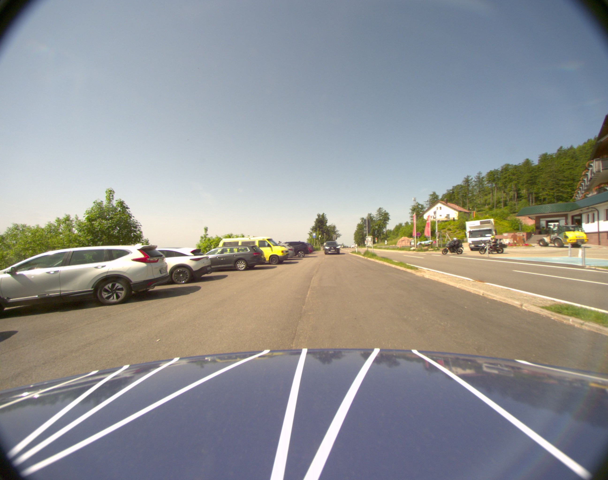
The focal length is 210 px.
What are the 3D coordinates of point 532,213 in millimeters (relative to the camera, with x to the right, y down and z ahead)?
(33378, -4187, 31364)

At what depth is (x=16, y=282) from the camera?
5229 mm

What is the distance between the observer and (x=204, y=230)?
75.9 ft

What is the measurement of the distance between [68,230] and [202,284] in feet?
31.7

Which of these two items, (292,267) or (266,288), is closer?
(266,288)

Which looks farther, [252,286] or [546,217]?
[546,217]

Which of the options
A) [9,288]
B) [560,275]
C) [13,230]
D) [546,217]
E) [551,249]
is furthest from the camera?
[546,217]

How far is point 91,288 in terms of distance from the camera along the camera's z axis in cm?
562

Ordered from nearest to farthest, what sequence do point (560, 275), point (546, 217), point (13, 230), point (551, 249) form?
point (560, 275), point (13, 230), point (551, 249), point (546, 217)

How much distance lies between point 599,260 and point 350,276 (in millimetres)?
18773

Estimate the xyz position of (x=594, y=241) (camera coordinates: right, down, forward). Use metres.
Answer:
(33.78, -0.12, 24.95)

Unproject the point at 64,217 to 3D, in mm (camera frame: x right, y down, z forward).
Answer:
(-12913, -1343, 11461)

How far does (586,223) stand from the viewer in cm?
2664

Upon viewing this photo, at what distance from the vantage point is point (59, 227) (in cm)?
1174

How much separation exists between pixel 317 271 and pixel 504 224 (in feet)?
243

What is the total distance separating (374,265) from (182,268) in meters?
10.7

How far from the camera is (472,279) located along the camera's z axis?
8.47 metres

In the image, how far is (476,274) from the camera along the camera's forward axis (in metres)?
9.60

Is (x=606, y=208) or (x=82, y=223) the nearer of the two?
(x=82, y=223)

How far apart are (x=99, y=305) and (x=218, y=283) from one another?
3.81m

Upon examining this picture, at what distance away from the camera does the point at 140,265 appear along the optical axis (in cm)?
607

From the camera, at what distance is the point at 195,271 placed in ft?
28.5

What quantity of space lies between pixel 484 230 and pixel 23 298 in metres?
34.2
